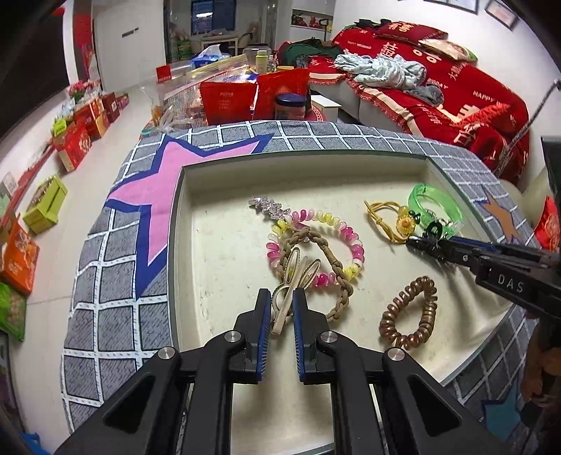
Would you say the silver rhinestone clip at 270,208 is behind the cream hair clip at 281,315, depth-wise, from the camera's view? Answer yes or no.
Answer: Yes.
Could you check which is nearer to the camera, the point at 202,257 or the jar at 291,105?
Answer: The point at 202,257.
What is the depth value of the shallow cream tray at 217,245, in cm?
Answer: 16.1 centimetres.
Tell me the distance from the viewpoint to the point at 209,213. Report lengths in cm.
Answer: 17.9 centimetres.
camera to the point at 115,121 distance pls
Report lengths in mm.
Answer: 1631 millimetres.
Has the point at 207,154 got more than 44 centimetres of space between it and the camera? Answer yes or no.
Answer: No.
